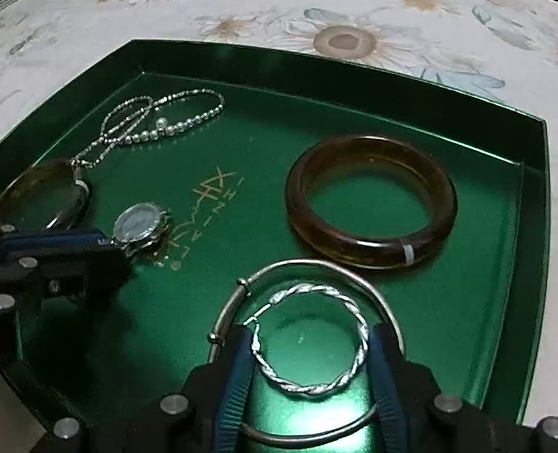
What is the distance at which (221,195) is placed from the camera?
179 mm

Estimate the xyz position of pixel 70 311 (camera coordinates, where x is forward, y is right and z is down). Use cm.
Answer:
(14.4, -9.4, 3.7)

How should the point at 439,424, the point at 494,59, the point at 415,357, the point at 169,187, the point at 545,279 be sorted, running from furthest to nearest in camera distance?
1. the point at 494,59
2. the point at 169,187
3. the point at 415,357
4. the point at 545,279
5. the point at 439,424

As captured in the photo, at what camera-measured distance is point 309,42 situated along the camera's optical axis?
0.913 feet

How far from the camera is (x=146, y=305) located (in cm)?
14.5

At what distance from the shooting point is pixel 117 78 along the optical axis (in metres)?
0.262

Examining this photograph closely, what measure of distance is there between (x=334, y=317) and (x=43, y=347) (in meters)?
0.127

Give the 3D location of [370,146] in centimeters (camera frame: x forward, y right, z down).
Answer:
(17.7, 4.5, -4.0)

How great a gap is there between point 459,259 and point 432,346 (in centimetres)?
4.2

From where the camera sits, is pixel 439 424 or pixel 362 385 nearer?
pixel 439 424

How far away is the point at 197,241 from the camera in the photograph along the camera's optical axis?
0.163 m

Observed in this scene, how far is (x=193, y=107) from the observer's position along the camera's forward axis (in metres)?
0.232

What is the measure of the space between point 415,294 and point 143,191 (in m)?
0.142

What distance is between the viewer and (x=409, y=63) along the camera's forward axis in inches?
9.82

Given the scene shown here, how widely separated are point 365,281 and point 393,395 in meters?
0.056

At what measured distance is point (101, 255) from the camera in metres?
0.138

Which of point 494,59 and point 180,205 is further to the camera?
point 494,59

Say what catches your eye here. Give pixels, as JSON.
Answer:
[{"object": "twisted silver ring", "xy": [310, 343]}]
